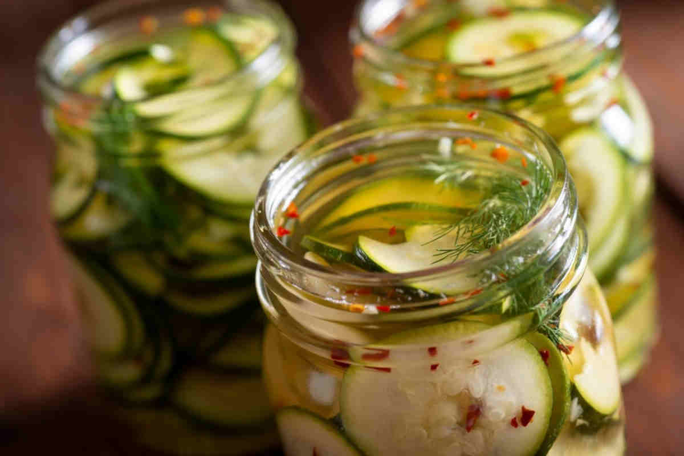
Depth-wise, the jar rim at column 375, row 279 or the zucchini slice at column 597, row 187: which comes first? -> Should be the jar rim.
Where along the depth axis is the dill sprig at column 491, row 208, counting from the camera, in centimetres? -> Approximately 36.1 cm.
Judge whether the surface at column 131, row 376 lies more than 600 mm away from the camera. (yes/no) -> no
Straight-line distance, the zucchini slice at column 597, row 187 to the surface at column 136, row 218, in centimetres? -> Approximately 13.5 cm.
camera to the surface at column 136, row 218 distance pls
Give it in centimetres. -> Roughly 44.4 cm.
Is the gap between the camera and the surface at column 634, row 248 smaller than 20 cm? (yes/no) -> no
